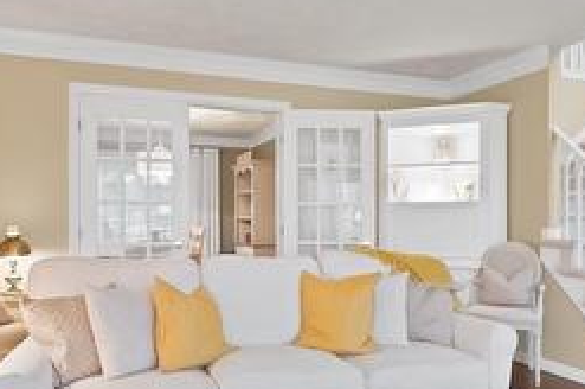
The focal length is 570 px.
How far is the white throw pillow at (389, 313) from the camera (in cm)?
301.0
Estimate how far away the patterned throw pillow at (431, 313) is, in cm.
309.2
